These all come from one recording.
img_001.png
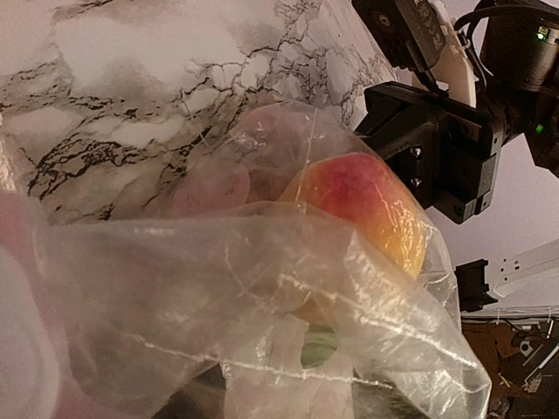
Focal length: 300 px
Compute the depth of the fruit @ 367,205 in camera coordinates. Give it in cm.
~9.8 cm.
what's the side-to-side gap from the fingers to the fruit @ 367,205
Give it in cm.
2.7 cm right.
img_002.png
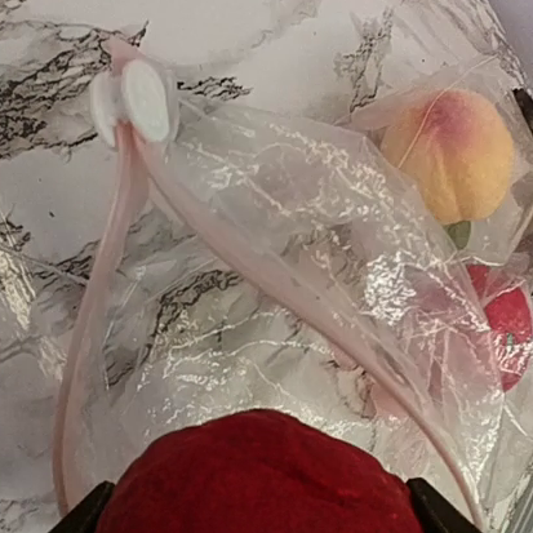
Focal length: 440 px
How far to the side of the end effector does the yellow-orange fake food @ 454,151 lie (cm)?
8.3 cm right.
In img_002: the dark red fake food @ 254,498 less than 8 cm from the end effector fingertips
Yep.
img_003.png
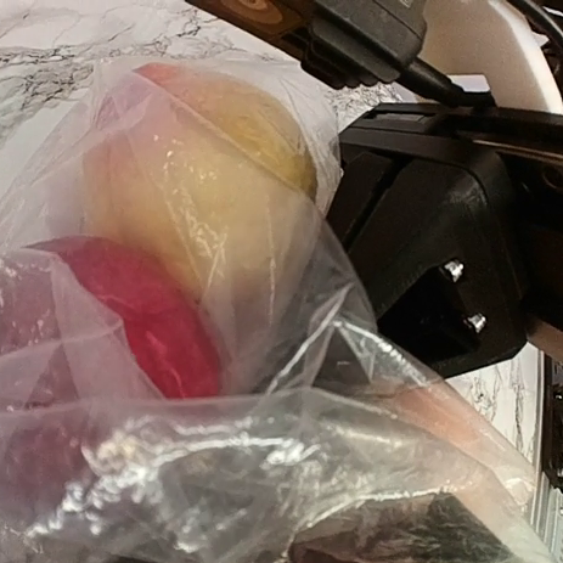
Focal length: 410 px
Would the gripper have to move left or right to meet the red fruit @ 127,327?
Left.
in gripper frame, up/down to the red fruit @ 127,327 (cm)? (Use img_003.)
4.7 cm up.
